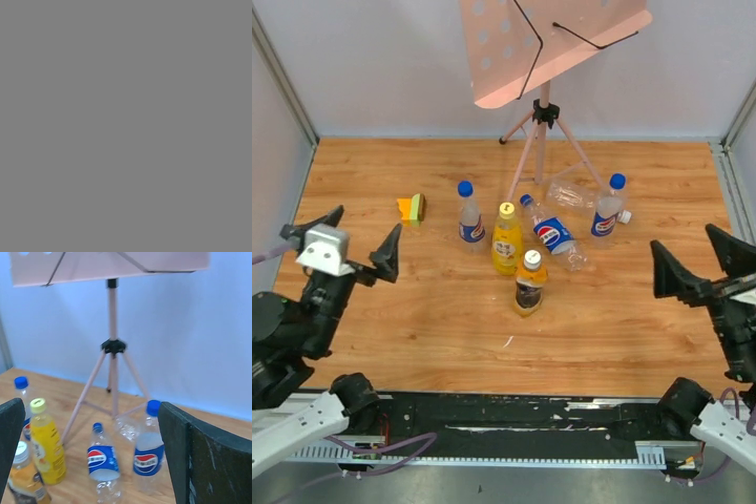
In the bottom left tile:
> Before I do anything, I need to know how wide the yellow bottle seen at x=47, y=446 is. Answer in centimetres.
Maybe 5.9 centimetres.
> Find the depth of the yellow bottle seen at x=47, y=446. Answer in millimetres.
It's roughly 477 millimetres from the lens.
